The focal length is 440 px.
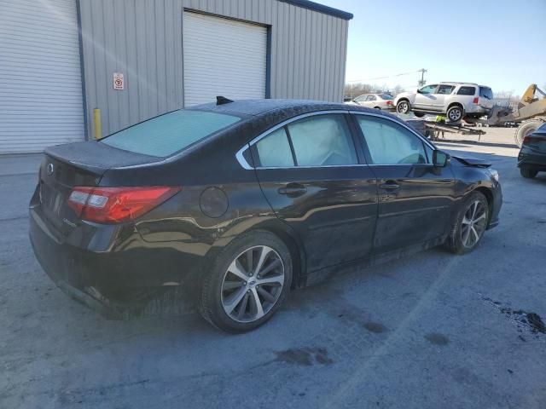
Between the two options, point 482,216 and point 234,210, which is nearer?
point 234,210

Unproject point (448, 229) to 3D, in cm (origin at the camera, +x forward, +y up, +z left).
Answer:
(455, -26, -183)

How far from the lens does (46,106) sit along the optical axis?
1091cm

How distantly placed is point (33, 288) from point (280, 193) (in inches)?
86.6

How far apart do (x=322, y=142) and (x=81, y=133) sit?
983 centimetres

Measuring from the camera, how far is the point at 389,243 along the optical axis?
387 centimetres

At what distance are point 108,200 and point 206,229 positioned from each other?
58cm

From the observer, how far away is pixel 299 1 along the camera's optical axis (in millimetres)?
14625

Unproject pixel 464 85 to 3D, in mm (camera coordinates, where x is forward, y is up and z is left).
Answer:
(21938, 5995, -9648)

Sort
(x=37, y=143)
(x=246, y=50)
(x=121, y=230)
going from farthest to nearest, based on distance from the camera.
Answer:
(x=246, y=50) → (x=37, y=143) → (x=121, y=230)

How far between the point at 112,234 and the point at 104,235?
0.14 feet

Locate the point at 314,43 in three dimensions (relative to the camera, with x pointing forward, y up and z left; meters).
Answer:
(15.59, 5.76, -1.48)

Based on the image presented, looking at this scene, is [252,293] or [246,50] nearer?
[252,293]

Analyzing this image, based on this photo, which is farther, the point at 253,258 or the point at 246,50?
the point at 246,50

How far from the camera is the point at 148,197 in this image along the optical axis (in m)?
2.51

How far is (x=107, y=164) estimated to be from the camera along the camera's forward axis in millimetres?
2666

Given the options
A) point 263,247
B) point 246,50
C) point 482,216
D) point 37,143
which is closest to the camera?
point 263,247

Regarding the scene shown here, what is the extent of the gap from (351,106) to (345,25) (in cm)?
1424

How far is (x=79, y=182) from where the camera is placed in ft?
8.57

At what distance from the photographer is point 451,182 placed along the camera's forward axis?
4387mm

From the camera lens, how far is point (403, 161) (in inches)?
157

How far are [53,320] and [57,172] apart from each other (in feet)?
3.49

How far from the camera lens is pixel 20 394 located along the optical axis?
2340 mm
